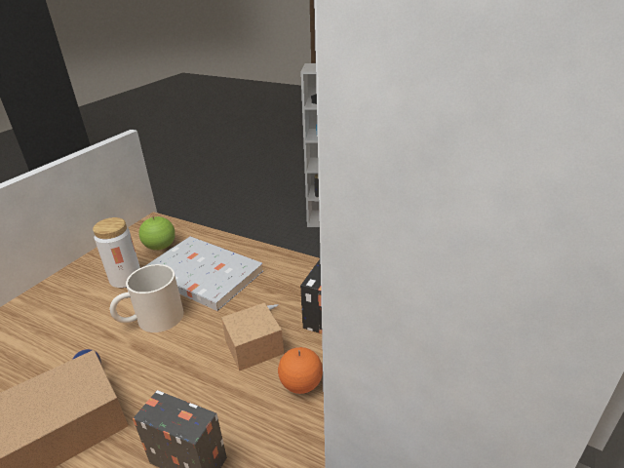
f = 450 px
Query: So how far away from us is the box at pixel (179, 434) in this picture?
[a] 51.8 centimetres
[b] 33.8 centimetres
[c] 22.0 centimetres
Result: a
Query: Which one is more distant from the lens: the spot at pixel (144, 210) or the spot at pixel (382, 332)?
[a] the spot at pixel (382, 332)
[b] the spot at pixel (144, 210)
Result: b
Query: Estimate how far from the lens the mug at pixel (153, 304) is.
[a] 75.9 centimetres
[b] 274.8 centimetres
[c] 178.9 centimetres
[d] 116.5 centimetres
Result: a
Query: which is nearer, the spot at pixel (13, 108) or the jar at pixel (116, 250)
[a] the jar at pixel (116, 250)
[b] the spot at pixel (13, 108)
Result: a
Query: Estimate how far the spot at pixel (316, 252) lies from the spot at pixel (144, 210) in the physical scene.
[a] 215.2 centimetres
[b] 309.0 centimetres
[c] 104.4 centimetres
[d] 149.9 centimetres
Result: d
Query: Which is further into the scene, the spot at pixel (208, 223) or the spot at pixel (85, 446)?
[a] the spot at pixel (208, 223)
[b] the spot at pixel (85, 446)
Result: a
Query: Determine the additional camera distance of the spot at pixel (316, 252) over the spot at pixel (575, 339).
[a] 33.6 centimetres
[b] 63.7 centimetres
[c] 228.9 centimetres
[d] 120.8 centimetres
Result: c
